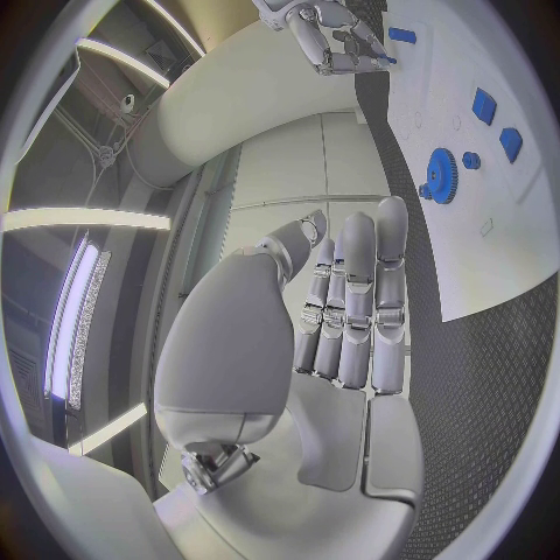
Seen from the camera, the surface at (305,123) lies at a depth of 1.3 meters.
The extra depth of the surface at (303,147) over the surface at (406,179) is 1.0 meters.
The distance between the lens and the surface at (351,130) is 1.1 meters.
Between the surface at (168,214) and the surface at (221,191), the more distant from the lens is the surface at (221,191).
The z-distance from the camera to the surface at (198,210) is 1.6 meters.
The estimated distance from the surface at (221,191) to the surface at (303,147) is 1.0 meters.
